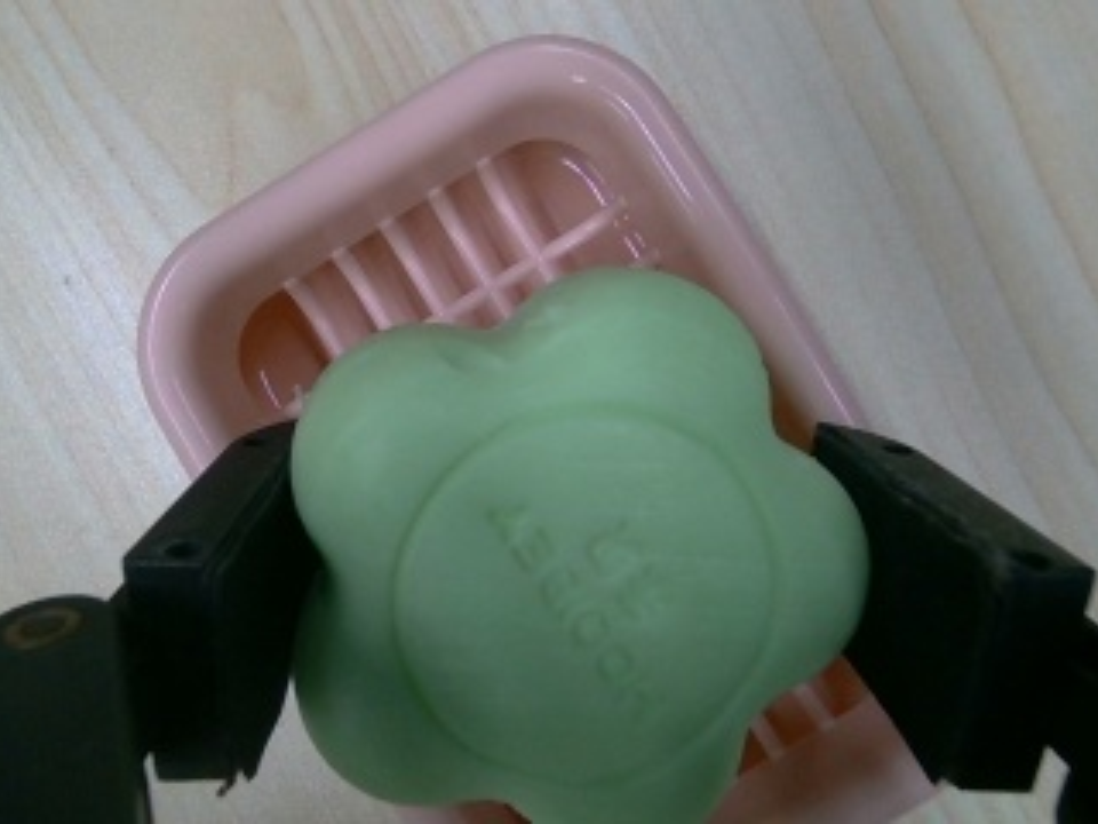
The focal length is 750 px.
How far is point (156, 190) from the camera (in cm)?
13.7
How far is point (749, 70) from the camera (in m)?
0.133
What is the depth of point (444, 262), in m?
0.119
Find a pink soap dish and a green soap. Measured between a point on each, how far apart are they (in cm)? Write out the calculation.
Pink soap dish: pixel (530, 176), depth ≈ 11.7 cm
Green soap: pixel (588, 588), depth ≈ 6.9 cm
Offset across the image ≈ 5.3 cm
Depth offset = 11.7 - 6.9 = 4.8 cm
Distance = √(offset across the image² + depth offset²) = √(5.3² + 4.8²) = 7.2 cm
